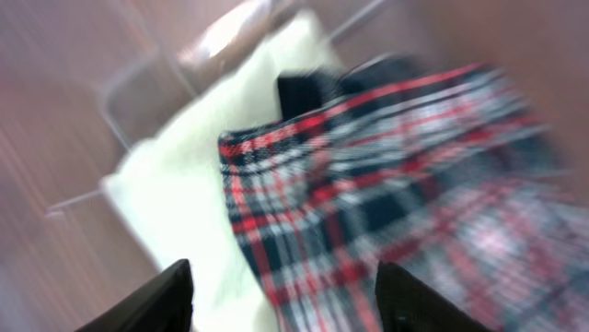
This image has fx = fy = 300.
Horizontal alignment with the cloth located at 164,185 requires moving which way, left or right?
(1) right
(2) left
2
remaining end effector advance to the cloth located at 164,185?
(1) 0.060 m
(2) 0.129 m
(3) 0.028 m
1
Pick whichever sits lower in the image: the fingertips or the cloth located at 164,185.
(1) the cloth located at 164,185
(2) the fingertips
2
